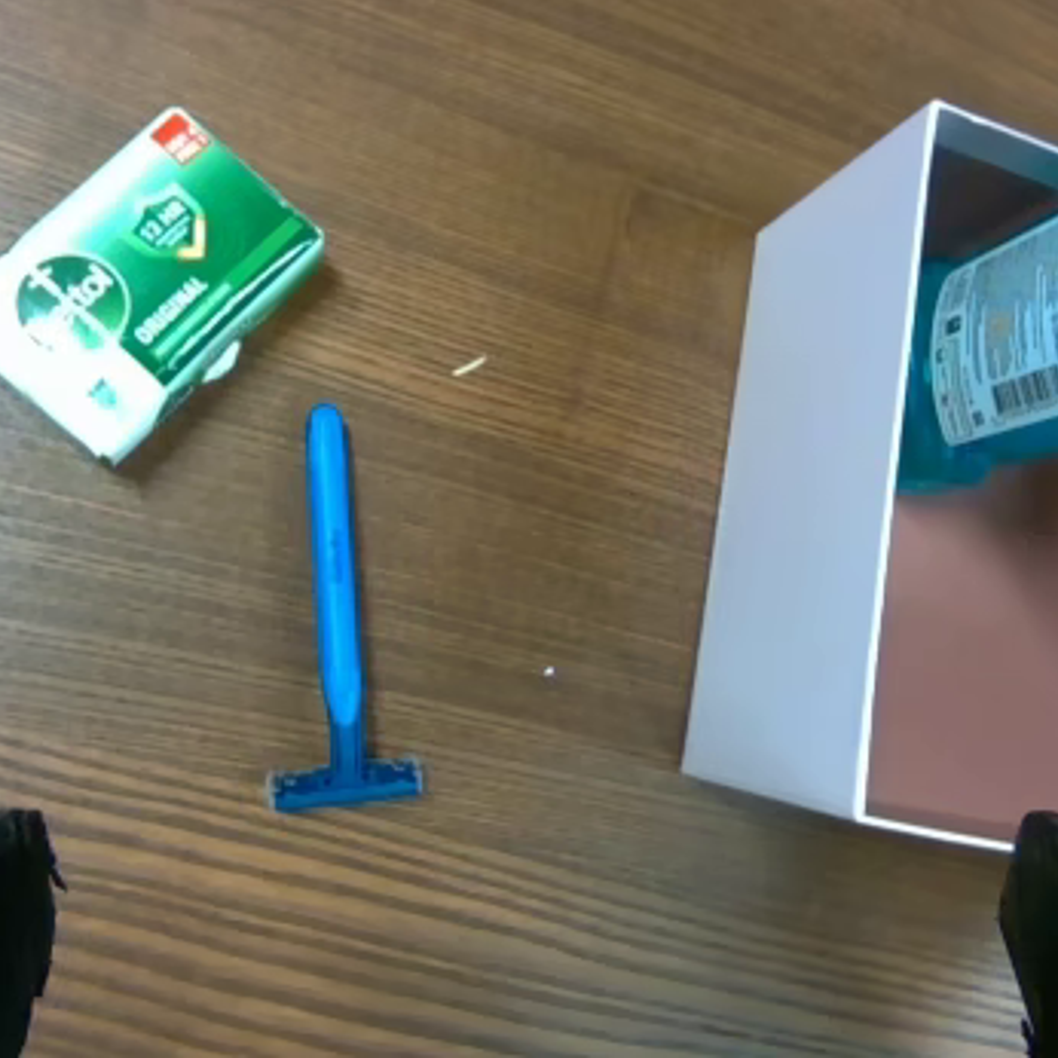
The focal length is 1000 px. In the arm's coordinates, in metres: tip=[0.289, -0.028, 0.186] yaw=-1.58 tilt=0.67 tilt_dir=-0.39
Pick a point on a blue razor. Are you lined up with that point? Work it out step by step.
Blue razor: pixel (359, 781)
Spot straight below the gripper: (330, 735)
Gap right in the picture ≈ 0.008 m
Gap up in the picture ≈ -0.013 m
Picture right, in the arm's axes = (cos(yaw), sin(yaw)) = (cos(-1.58), sin(-1.58)) = (-0.009, -1.000)
Picture up, in the arm's axes = (-sin(yaw), cos(yaw)) = (1.000, -0.009)
Move = gap right · picture right + gap up · picture up = 0.008 · (-0.009, -1.000) + (-0.013) · (1.000, -0.009) = (-0.013, -0.008) m
Target = tip + move = (0.289, -0.028) + (-0.013, -0.008) = (0.276, -0.036) m
Distance to move = √((-0.013)² + (-0.008)²) = 0.015 m
Lined up (within 0.02 m)? 0.015 < 0.02, so yes
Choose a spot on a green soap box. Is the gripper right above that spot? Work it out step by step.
Green soap box: pixel (120, 298)
Spot straight below the gripper: (330, 735)
Gap right in the picture ≈ -0.061 m
Gap up in the picture ≈ 0.112 m
Picture right, in the arm's axes = (cos(yaw), sin(yaw)) = (cos(-1.58), sin(-1.58)) = (-0.009, -1.000)
Picture up, in the arm's axes = (-sin(yaw), cos(yaw)) = (1.000, -0.009)
Move = gap right · picture right + gap up · picture up = -0.061 · (-0.009, -1.000) + 0.112 · (1.000, -0.009) = (0.113, 0.060) m
Target = tip + move = (0.289, -0.028) + (0.113, 0.060) = (0.402, 0.032) m
Distance to move = √(0.113² + 0.060²) = 0.128 m
Lined up (within 0.02 m)? 0.128 ≥ 0.02, so no
